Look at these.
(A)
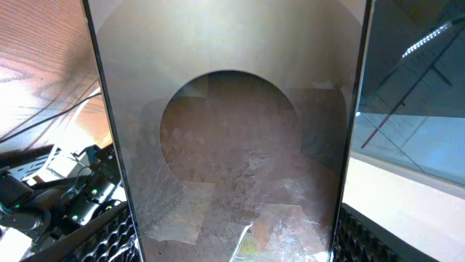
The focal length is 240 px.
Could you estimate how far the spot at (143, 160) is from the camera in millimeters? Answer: Around 82mm
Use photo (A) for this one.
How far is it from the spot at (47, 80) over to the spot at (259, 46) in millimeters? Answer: Around 483mm
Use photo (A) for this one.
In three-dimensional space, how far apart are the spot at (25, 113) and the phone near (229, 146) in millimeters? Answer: Around 510mm
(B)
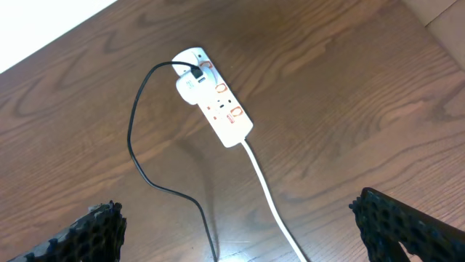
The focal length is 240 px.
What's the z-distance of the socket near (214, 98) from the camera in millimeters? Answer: Around 437mm
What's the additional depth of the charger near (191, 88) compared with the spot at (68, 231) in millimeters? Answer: Around 339mm
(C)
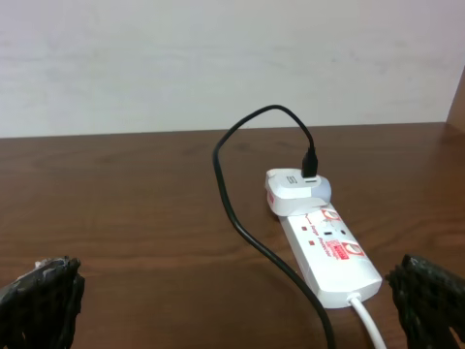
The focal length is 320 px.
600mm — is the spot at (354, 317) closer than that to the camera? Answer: Yes
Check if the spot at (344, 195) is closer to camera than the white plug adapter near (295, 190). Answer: No
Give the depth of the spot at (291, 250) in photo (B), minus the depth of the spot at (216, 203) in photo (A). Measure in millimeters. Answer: 322mm
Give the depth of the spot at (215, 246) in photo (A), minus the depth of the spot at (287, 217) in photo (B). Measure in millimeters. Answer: -323mm
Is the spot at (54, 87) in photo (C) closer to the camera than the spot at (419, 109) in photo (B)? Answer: No
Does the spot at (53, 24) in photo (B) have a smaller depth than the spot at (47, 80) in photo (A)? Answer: No
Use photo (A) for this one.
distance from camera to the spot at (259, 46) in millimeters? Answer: Around 70mm
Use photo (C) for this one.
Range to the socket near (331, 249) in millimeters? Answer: Around 300mm
